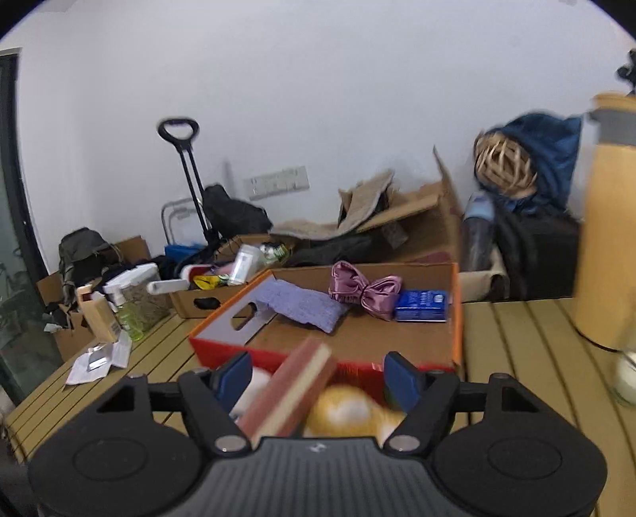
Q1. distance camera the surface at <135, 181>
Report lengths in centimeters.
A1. about 121.7 centimeters

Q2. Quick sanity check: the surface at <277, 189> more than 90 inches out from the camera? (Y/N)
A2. N

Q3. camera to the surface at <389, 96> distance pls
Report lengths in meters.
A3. about 0.780 meters

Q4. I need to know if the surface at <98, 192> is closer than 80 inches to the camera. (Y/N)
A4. Y

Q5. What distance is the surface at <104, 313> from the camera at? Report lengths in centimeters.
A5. about 53.6 centimeters

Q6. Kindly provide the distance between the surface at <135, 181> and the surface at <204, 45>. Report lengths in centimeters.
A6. about 74.9 centimeters

